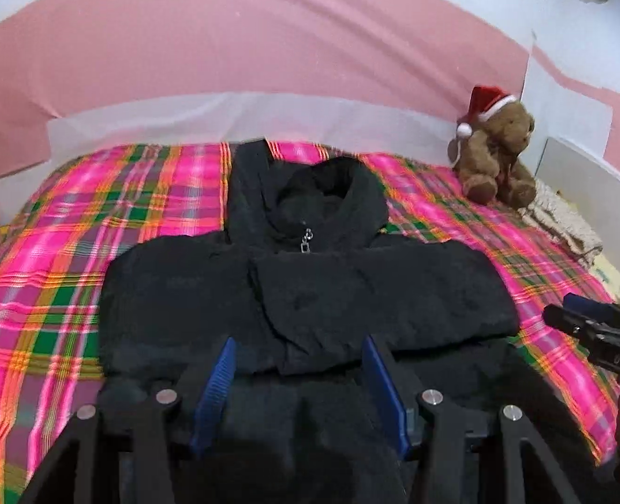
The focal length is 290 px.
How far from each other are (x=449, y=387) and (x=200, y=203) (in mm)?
492

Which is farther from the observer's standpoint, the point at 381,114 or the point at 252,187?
the point at 381,114

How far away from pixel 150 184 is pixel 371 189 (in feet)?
1.43

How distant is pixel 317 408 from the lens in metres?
0.21

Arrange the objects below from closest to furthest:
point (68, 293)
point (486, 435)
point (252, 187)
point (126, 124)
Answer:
point (486, 435), point (68, 293), point (252, 187), point (126, 124)

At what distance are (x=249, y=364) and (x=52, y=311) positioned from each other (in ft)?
0.89

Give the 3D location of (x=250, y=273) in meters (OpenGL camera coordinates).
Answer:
(-0.060, -0.021, -0.285)

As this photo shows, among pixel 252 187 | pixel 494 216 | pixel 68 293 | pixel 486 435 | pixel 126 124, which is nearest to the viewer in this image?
pixel 486 435

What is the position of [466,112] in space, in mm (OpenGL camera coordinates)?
(593, 530, -878)

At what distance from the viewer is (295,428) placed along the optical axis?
0.609 ft

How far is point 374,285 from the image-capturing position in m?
0.28

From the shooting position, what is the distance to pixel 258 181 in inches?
16.47

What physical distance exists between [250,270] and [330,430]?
17.1 cm

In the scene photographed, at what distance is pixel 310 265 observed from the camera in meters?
0.28

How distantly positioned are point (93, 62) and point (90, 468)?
0.94 meters

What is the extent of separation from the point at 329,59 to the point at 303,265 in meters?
0.71

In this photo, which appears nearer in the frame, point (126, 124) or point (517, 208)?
point (126, 124)

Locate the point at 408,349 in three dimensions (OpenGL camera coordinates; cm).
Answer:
(10.0, -9.6, -26.5)

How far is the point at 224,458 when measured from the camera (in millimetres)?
153

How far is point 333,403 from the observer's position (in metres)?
0.21

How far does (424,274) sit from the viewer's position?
32.1 centimetres

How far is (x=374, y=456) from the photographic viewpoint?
172 millimetres

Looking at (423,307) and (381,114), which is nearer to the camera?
(423,307)
